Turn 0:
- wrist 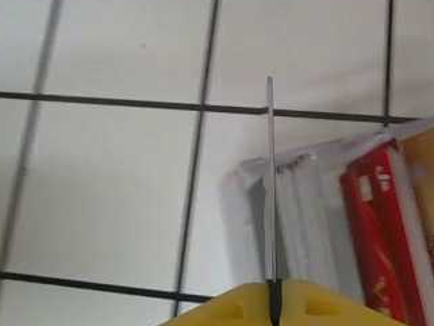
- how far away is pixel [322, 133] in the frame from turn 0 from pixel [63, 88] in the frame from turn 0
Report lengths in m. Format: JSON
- {"result_m": 0.152}
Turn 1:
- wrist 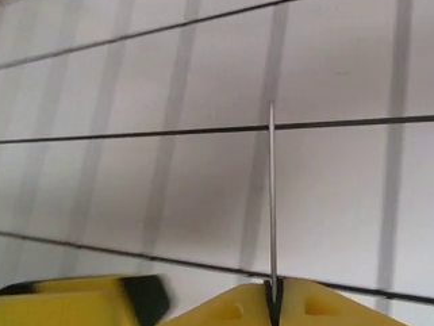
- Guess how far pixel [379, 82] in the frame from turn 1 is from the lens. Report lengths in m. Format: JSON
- {"result_m": 0.324}
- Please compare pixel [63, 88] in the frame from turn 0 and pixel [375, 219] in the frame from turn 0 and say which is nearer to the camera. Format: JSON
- {"result": "pixel [375, 219] in the frame from turn 0"}
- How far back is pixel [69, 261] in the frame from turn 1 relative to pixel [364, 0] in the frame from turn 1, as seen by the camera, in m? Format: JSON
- {"result_m": 0.150}
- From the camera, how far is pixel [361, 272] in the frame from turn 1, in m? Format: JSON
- {"result_m": 0.306}
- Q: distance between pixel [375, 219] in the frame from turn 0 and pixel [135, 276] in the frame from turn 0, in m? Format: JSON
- {"result_m": 0.131}
